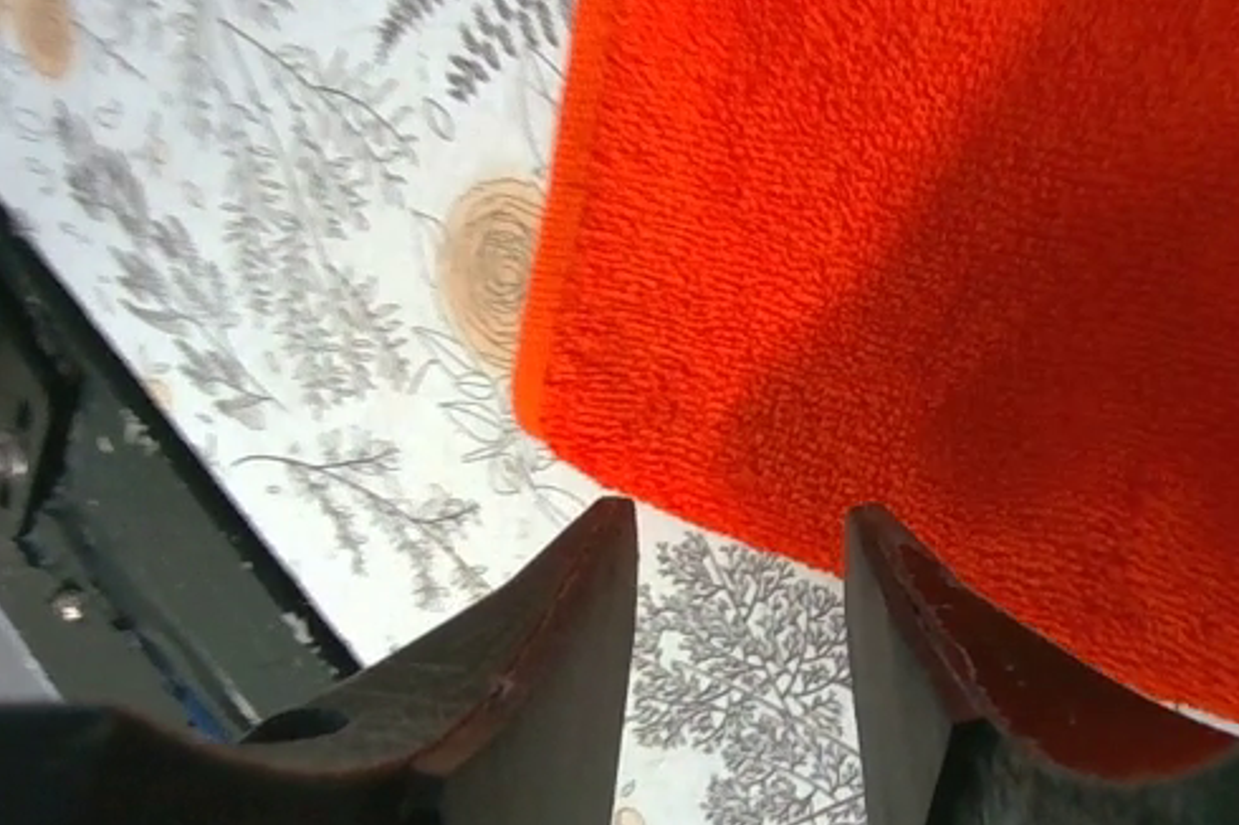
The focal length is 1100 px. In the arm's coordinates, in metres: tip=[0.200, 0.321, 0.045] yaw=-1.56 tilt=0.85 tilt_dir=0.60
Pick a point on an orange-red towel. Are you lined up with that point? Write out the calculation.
Orange-red towel: pixel (1043, 49)
Spot straight below the gripper: (814, 481)
Offset right in the picture ≈ 0.032 m
Offset up in the picture ≈ 0.062 m
Picture right, in the arm's axes = (cos(yaw), sin(yaw)) = (cos(-1.56), sin(-1.56)) = (0.011, -1.000)
Picture up, in the arm's axes = (-sin(yaw), cos(yaw)) = (1.000, 0.011)
Move = offset right · picture right + offset up · picture up = 0.032 · (0.011, -1.000) + 0.062 · (1.000, 0.011) = (0.062, -0.031) m
Target = tip + move = (0.200, 0.321) + (0.062, -0.031) = (0.262, 0.290) m
Length of the move = √(0.062² + (-0.031)²) = 0.069 m
Lined up (within 0.02 m)? 0.069 ≥ 0.02, so no
